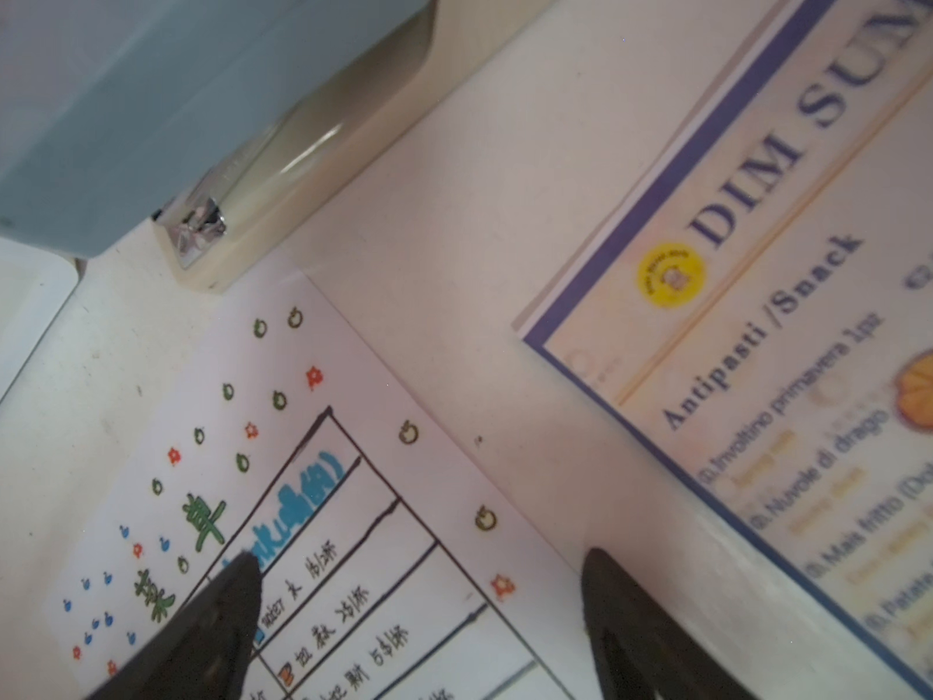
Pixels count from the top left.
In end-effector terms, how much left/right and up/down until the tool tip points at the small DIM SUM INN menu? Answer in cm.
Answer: Shift 7.2 cm to the right and 5.8 cm up.
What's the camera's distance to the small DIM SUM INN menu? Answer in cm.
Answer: Looks like 8.1 cm.
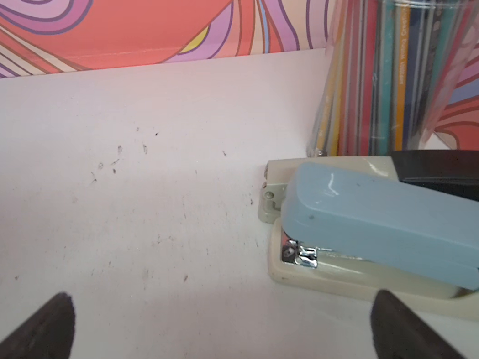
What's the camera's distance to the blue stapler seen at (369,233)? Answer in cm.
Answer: Looks like 15.5 cm.
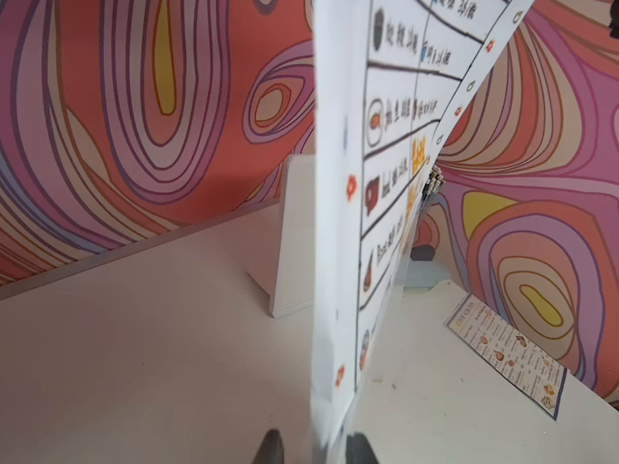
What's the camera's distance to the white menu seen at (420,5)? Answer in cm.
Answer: Looks like 8.1 cm.
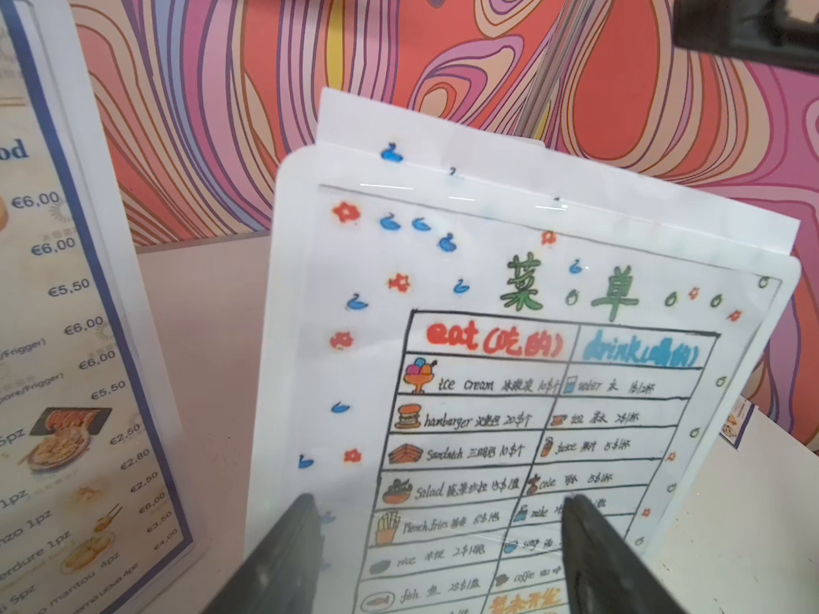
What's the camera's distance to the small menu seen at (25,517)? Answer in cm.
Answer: Looks like 17.3 cm.
